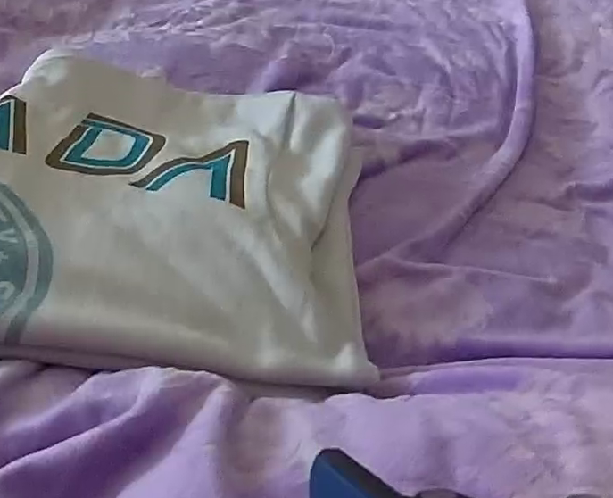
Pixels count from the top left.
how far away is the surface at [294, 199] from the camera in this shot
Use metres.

0.376

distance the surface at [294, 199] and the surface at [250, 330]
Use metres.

0.104

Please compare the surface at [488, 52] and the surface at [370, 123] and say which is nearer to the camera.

surface at [370, 123]

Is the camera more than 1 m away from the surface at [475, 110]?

No.

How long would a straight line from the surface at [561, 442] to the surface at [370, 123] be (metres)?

0.375

